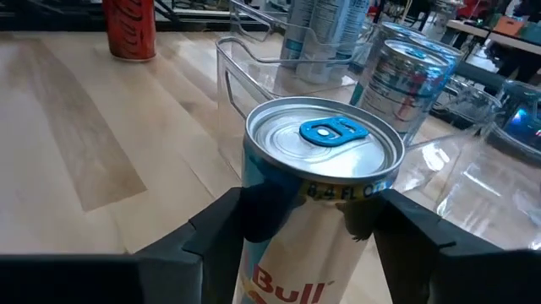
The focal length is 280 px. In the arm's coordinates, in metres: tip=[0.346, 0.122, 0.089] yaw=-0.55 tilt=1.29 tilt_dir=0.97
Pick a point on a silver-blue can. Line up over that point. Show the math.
Silver-blue can: at (317, 194)
Going straight down, the gripper lands at: (300, 200)
Gap right in the picture ≈ -0.003 m
Gap up in the picture ≈ -0.023 m (measured in the arm's xy plane; from this camera angle, the point appears above the landing spot)
Picture right, in the arm's axes = (cos(yaw), sin(yaw)) = (cos(-0.55), sin(-0.55)) = (0.853, -0.523)
Picture up, in the arm's axes = (-sin(yaw), cos(yaw)) = (0.523, 0.853)
Move = gap right * picture right + gap up * picture up = -0.003 * (0.853, -0.523) + (-0.023) * (0.523, 0.853) = (-0.015, -0.018) m
New position = tip + move = (0.346, 0.122) + (-0.015, -0.018) = (0.331, 0.104) m
Distance to move = sqrt((-0.015)^2 + (-0.018)^2) = 0.023 m
Lined up already (within 0.02 m)? 0.023 >= 0.02, so no
